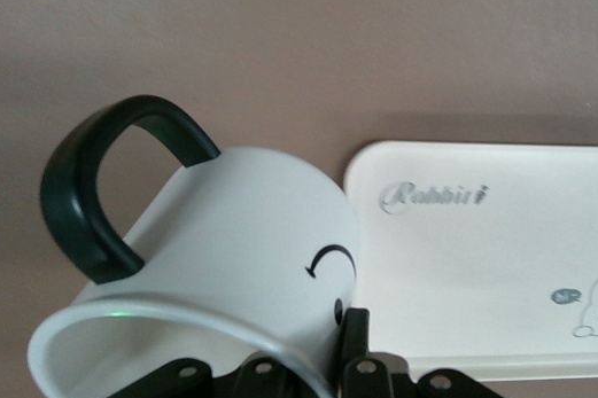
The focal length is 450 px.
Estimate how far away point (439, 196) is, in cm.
35.9
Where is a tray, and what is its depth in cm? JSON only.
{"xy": [520, 262], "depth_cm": 38.3}
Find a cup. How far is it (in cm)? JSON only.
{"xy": [235, 267], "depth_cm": 12.3}
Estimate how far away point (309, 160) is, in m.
0.346
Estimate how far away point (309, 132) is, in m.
0.340
